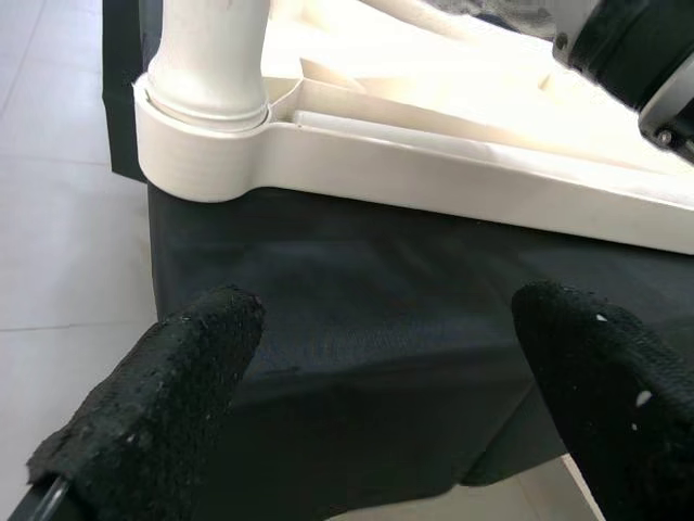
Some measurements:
Distance of the surface at (177, 114) from the lens? (in cm) Digits only.

20.1

what is distance of the socket seen at (206, 118) to the camera
(in cm) Digits only.

20.0

Is the surface at (330, 127) more than 50 centimeters from where the picture was taken? (yes/no)

no

